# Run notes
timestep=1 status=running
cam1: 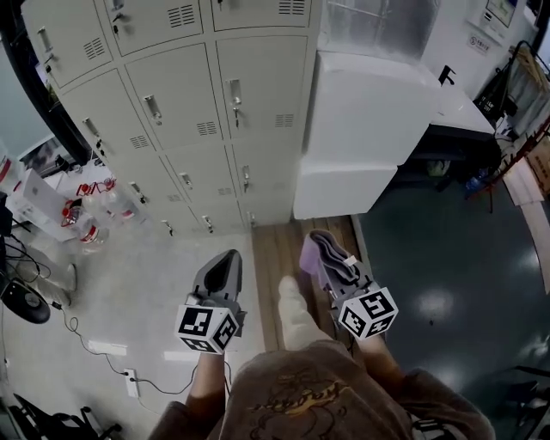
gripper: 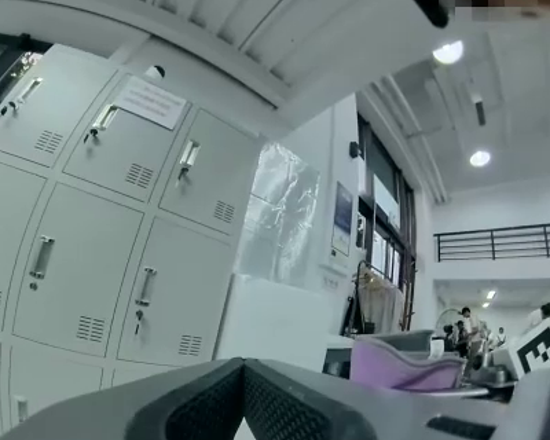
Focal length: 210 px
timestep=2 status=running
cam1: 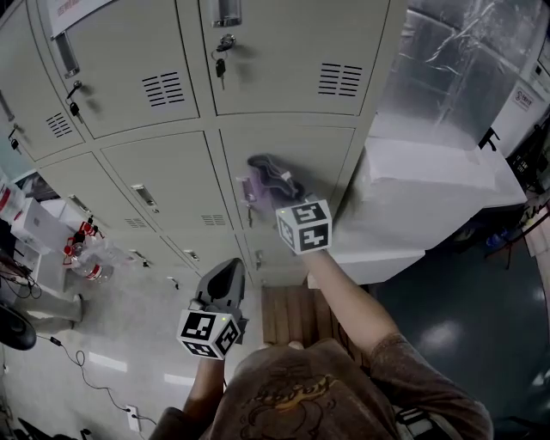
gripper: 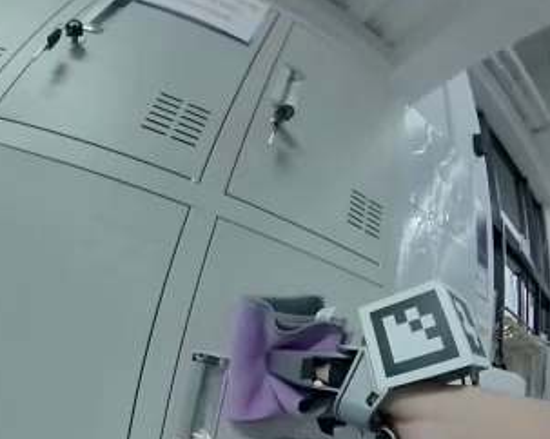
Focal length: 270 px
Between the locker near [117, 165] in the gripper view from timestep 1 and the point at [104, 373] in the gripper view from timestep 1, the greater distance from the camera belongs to the locker near [117, 165] in the gripper view from timestep 1.
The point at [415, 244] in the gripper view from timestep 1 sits 543.8 centimeters from the camera.
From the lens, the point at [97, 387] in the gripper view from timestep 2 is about 19.1 centimeters away.
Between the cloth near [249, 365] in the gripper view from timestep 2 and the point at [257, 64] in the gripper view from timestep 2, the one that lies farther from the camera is the point at [257, 64] in the gripper view from timestep 2.
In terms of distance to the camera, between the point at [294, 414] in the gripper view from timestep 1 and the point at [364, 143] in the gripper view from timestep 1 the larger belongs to the point at [364, 143] in the gripper view from timestep 1.
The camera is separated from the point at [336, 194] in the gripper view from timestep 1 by 209.9 centimeters.
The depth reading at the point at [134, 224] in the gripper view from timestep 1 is 48.9 centimeters.
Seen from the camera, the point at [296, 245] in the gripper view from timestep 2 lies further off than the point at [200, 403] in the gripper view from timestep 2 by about 11.8 centimeters.
